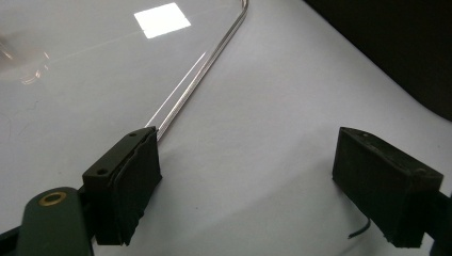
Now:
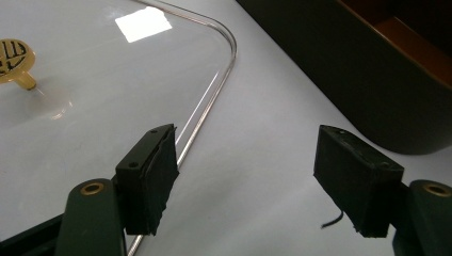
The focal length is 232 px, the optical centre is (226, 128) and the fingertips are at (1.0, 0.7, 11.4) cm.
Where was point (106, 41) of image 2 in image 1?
out of view
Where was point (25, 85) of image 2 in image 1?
out of view
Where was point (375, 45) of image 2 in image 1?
out of view
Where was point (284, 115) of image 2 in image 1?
[307, 79]
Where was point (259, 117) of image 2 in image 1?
[274, 81]
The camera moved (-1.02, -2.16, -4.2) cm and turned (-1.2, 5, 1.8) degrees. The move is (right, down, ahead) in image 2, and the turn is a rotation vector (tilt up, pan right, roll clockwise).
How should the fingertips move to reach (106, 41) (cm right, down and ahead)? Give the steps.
In image 1: out of view, so can't triangulate
Estimated depth ≈ 19.7 cm
Right of the camera ≈ -10.3 cm
Down from the camera ≈ -7.5 cm
From the fingertips = (right, down, depth) - fingertips = (-10.3, -7.5, 19.7) - (1.0, 0.7, 11.4) = (-11.3, -8.2, 8.3) cm
Would the fingertips close on that exact spot? no
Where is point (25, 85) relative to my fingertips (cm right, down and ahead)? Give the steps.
In image 1: out of view, so can't triangulate
Estimated depth ≈ 16.4 cm
Right of the camera ≈ -14.4 cm
Down from the camera ≈ -3.0 cm
From the fingertips = (right, down, depth) - fingertips = (-14.4, -3.0, 16.4) - (1.0, 0.7, 11.4) = (-15.4, -3.7, 5.0) cm
Would the fingertips close on that exact spot? no
